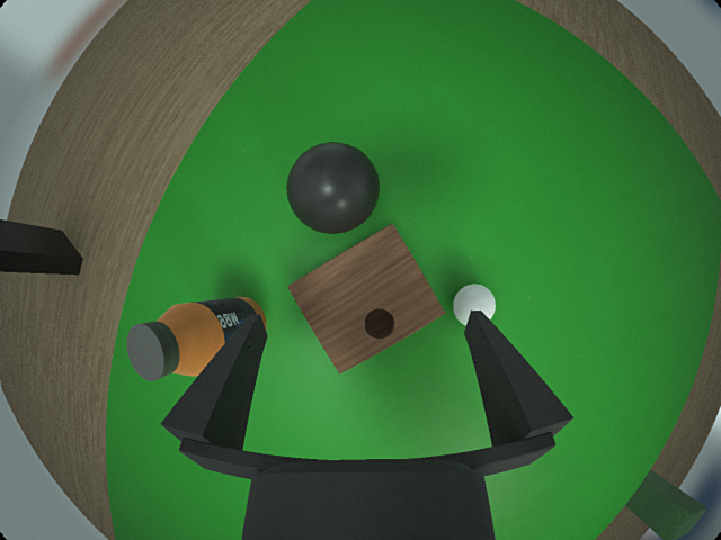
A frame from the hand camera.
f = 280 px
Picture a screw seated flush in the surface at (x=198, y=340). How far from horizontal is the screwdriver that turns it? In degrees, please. 23
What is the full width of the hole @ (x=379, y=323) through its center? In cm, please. 2.2
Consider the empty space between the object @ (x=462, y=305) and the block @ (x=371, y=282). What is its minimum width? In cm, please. 0.8
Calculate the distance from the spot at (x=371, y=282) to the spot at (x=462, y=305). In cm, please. 6.9
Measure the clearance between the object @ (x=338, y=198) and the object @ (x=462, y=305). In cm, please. 8.8
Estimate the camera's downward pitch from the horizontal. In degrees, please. 86
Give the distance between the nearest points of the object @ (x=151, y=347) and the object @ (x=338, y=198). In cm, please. 7.8
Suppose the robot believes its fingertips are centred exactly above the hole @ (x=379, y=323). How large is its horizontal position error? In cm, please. 1.3
